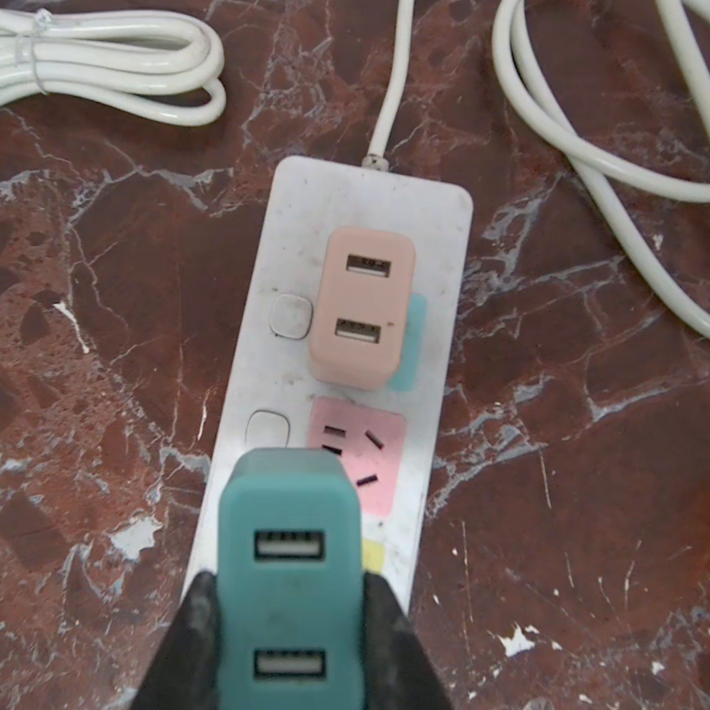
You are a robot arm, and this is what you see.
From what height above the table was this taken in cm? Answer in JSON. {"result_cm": 21.2}
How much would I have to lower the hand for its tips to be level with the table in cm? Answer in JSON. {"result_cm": 11.1}
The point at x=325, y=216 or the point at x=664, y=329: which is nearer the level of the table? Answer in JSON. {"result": "point at x=664, y=329"}
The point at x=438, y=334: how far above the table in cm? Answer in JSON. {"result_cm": 3.0}
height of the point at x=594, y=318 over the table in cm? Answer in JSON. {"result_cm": 0.0}
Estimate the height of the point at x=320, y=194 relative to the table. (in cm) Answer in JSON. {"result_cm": 3.0}
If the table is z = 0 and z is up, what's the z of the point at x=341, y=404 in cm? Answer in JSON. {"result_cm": 3.0}
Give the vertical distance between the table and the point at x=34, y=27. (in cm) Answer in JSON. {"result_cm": 2.9}
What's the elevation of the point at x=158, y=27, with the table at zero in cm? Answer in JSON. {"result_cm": 2.3}
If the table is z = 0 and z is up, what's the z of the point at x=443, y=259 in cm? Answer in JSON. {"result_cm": 3.0}
